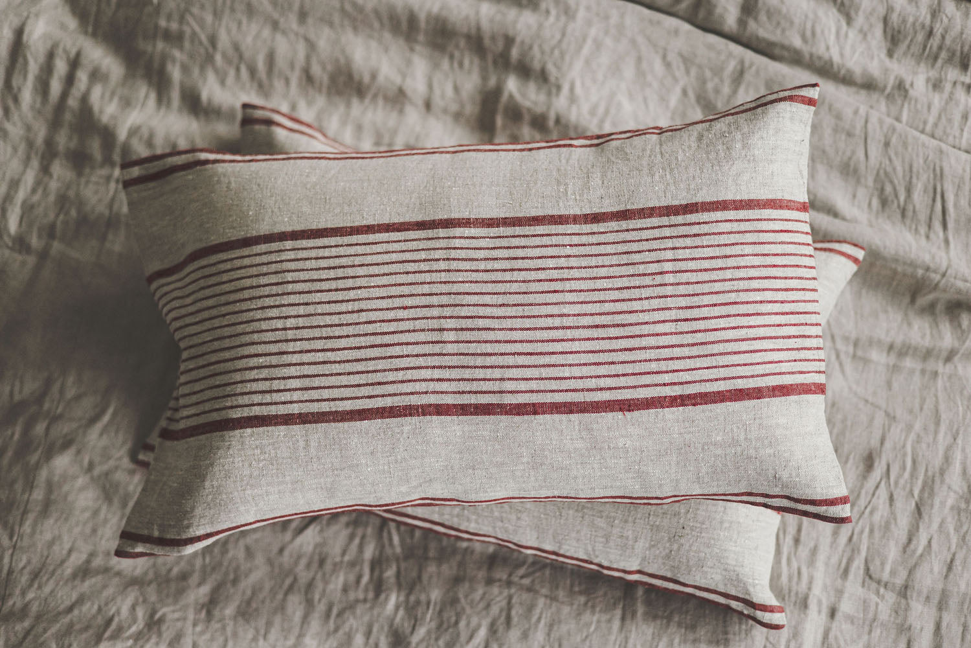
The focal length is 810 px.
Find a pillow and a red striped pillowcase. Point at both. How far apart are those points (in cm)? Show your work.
Pillow: pixel (456, 424), depth ≈ 62.0 cm
Red striped pillowcase: pixel (469, 408), depth ≈ 61.8 cm
Gap in the image plane ≈ 1.6 cm
Depth gap = 62.0 − 61.8 = 0.2 cm
Straight-line distance = √(gap in the image plane² + depth gap²) = √(1.6² + 0.2²) = 1.6 cm
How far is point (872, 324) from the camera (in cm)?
84.8
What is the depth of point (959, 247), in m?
0.839
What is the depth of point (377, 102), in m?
0.904
